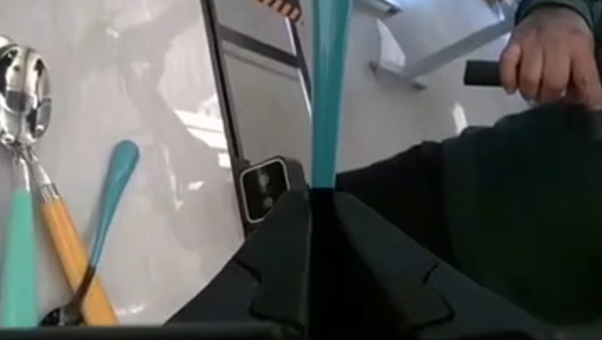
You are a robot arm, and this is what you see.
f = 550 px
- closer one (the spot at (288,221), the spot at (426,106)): spot at (288,221)
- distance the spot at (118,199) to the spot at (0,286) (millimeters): 92
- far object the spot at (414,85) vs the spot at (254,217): spot at (414,85)
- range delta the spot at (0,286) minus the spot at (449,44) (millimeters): -3091
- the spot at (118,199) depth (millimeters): 349
